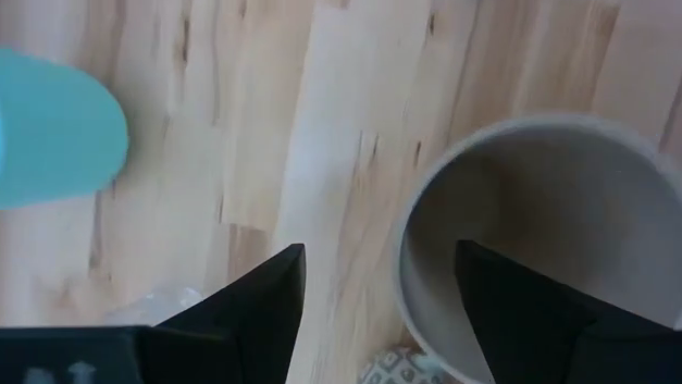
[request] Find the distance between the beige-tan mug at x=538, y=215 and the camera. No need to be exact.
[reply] 7 in
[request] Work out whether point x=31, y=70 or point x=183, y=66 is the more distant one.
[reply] point x=183, y=66
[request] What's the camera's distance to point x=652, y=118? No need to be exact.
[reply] 8 in
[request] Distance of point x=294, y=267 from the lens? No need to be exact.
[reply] 3 in
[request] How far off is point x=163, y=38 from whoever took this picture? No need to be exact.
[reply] 9 in
